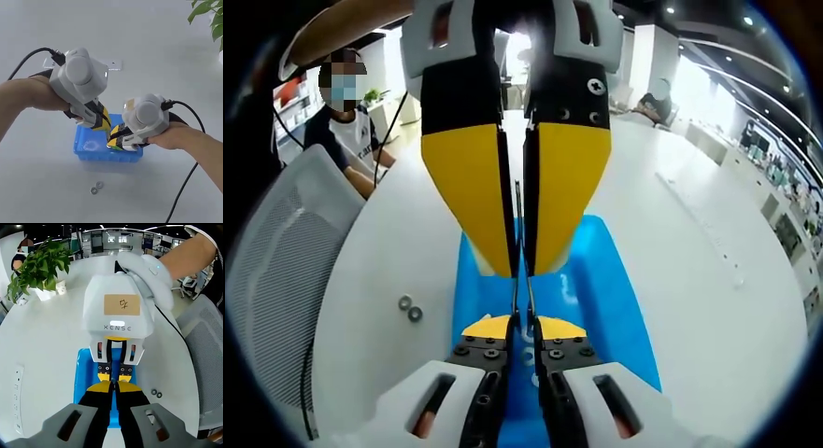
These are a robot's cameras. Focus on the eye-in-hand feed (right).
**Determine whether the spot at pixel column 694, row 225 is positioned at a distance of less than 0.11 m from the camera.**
nope

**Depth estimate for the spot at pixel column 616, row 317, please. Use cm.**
12.9 cm

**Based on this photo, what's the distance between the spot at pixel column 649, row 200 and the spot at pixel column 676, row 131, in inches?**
115.0 in

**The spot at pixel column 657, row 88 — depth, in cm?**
225.6 cm

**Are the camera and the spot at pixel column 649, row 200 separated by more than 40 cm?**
nope

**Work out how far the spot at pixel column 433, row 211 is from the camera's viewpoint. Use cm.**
24.6 cm

